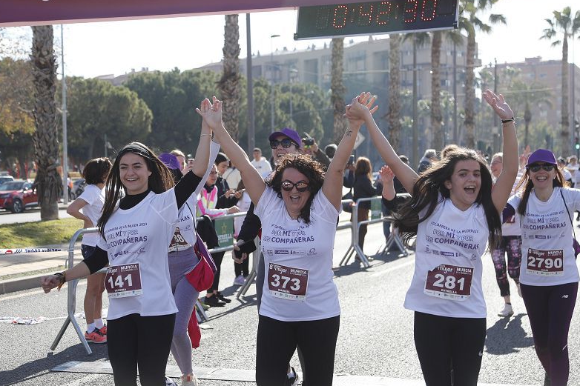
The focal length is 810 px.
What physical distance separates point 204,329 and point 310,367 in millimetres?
4576

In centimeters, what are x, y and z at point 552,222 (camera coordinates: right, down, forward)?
(183, 21, 565)

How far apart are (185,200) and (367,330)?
14.5 feet

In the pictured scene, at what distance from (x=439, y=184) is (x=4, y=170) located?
71.5m

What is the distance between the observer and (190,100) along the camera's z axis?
7633 cm

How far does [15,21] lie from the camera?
983cm

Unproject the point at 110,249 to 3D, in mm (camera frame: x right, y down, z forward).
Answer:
(-1052, 331, 4744)

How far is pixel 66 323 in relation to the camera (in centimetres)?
799

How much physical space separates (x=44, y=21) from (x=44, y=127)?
11.5 meters

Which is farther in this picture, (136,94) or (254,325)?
(136,94)

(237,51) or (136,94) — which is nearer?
(237,51)

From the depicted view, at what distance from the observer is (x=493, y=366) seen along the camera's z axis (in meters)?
7.19

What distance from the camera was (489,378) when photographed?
6729 millimetres

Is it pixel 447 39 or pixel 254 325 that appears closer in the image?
pixel 254 325

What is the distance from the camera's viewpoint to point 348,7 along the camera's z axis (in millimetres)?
9413

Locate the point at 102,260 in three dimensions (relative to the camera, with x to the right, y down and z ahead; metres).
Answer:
(-1.14, 0.41, 4.90)

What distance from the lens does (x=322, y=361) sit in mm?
4472

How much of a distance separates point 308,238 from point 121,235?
1.10 meters

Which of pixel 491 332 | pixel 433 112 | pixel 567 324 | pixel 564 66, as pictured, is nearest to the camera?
pixel 567 324

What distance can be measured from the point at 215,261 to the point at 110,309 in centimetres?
744

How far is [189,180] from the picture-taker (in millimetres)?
4859

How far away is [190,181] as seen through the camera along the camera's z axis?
486cm

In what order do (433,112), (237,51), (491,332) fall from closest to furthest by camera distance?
(491,332) → (237,51) → (433,112)
